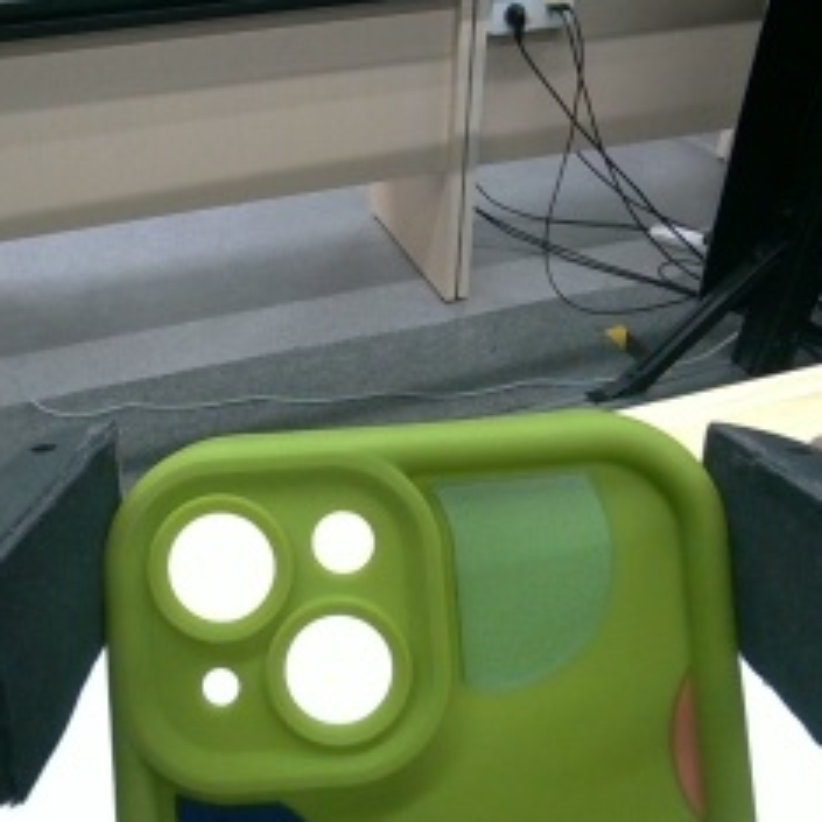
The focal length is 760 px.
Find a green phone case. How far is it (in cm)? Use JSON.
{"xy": [428, 659], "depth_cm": 8.7}
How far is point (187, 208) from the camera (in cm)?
156.6
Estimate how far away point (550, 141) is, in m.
1.650
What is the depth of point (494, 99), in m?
1.560
